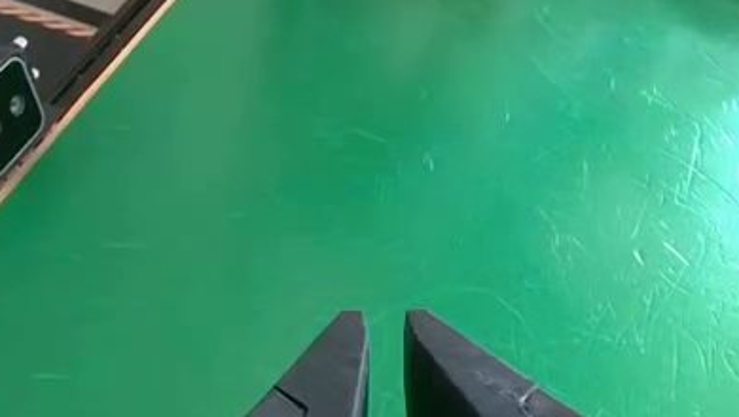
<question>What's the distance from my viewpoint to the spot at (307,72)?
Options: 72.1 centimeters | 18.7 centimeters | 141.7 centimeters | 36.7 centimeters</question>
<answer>36.7 centimeters</answer>
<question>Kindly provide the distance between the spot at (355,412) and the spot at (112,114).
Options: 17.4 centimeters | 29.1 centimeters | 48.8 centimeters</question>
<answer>29.1 centimeters</answer>
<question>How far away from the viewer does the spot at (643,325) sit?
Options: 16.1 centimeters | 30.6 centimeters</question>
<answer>30.6 centimeters</answer>
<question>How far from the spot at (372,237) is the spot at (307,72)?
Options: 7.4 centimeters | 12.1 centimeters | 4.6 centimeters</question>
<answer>12.1 centimeters</answer>
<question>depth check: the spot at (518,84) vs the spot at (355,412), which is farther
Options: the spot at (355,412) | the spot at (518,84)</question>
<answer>the spot at (518,84)</answer>
